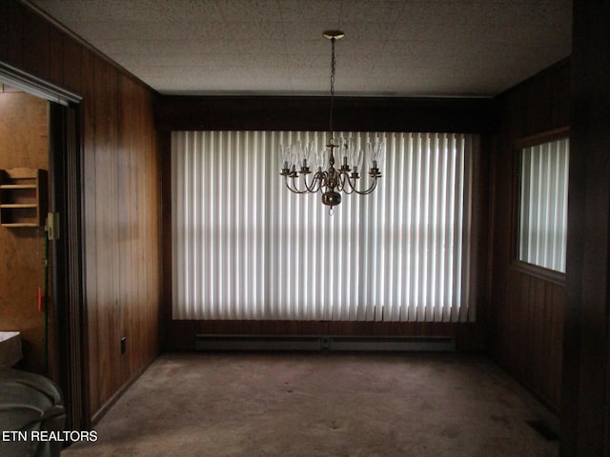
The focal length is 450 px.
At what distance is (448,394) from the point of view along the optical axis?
142 inches

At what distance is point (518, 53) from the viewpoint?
9.95ft

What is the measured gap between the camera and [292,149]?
275cm

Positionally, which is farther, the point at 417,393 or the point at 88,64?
the point at 417,393

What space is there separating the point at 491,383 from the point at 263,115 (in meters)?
3.17

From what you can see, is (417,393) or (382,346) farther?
(382,346)

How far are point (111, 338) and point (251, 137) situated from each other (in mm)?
2213

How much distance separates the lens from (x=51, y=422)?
47.6 inches

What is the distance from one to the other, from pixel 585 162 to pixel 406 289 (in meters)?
2.80

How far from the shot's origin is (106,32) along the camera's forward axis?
2693 mm

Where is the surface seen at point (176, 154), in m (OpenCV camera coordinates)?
(-1.27, -0.73, 4.44)

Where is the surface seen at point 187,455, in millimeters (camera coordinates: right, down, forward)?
(-713, 1377, 2719)

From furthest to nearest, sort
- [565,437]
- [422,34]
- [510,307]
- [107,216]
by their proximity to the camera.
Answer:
[510,307] → [107,216] → [422,34] → [565,437]

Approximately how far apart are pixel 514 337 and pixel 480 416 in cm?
103

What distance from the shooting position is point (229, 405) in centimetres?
340

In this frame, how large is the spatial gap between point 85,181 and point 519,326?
3.62m

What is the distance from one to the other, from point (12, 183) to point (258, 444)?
7.66 feet

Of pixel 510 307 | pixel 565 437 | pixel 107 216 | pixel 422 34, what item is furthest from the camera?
pixel 510 307

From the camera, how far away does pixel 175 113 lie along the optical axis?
14.1 feet

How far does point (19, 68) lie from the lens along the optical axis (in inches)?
87.5

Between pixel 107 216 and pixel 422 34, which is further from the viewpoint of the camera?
pixel 107 216

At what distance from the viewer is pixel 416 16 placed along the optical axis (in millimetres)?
2428

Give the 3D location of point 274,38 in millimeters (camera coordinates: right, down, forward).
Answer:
(-191, -1175, 2773)
